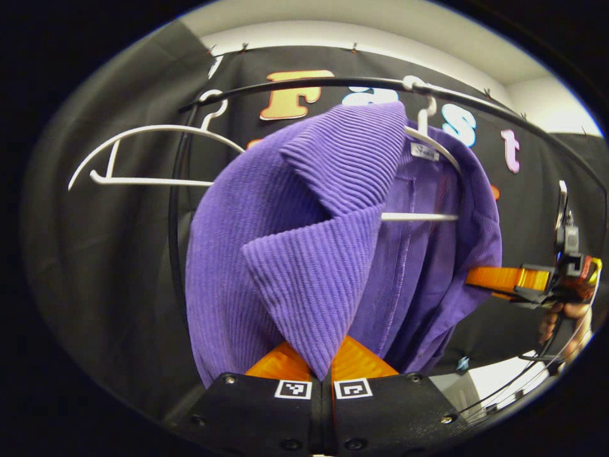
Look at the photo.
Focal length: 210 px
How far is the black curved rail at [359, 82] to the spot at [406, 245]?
218 mm.
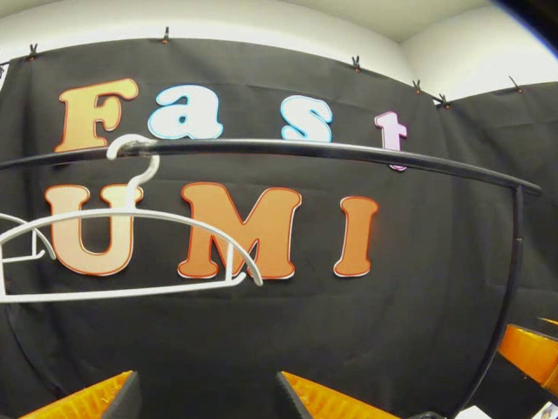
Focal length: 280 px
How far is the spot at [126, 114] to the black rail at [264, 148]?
709 mm.
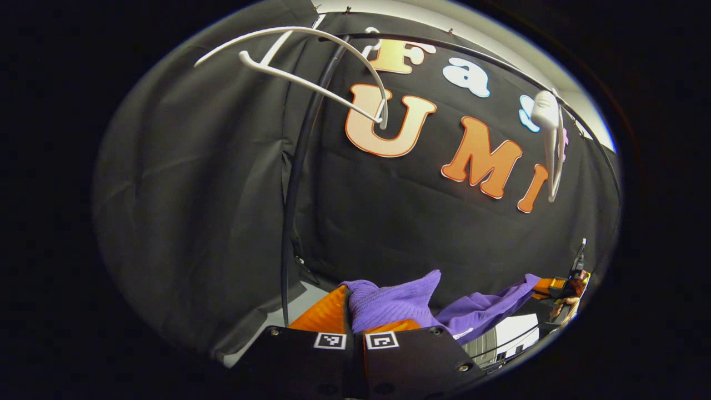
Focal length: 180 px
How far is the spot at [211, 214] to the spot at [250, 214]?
172 mm.
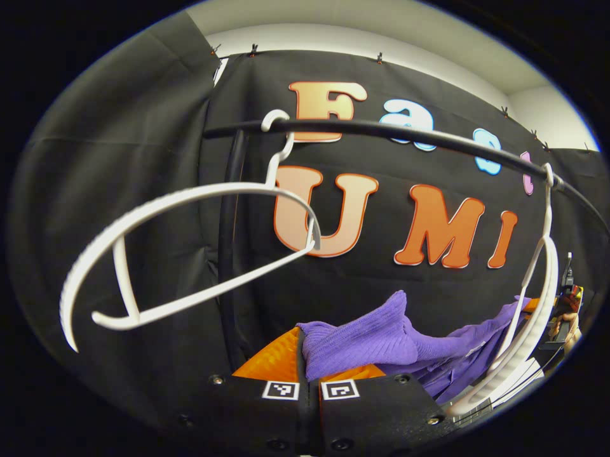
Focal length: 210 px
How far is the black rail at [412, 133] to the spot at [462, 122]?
770 mm.
